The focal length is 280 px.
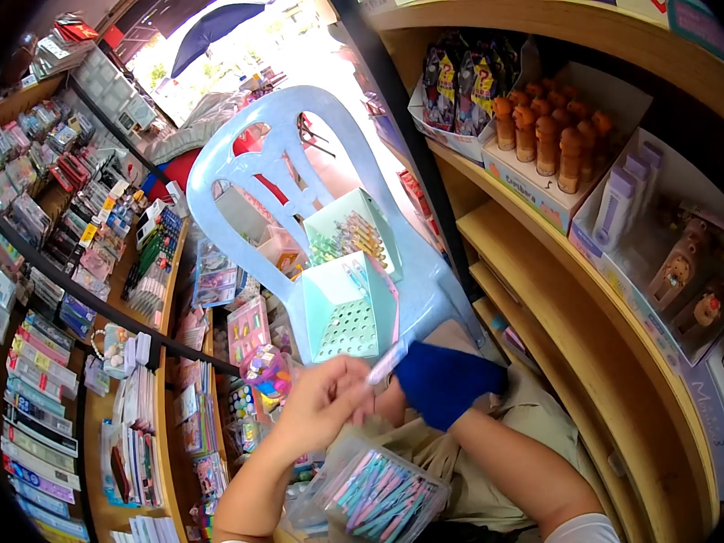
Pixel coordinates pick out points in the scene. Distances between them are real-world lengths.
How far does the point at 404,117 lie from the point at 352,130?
219mm

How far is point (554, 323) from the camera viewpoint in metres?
0.342

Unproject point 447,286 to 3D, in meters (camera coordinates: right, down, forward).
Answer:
(0.187, 0.033, 0.590)

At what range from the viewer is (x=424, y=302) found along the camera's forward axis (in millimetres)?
528

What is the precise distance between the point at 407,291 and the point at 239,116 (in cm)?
58.1

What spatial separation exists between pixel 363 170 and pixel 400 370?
478 millimetres

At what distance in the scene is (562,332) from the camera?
32.9cm

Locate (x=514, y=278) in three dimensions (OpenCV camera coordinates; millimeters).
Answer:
(251, 12, 411)

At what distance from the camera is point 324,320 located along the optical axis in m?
0.577

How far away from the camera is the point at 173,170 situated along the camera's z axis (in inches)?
47.74

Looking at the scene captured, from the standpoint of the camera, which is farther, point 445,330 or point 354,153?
point 445,330

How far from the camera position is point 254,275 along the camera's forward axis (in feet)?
2.230

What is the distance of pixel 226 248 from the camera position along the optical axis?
0.621m

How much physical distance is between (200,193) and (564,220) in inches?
27.53

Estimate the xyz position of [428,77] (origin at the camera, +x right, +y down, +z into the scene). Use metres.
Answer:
(0.091, -0.274, 0.315)

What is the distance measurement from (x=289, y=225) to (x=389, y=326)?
388 mm

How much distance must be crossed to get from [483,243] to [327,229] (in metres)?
0.324

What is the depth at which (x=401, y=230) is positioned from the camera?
0.672m

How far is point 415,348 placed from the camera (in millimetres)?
348
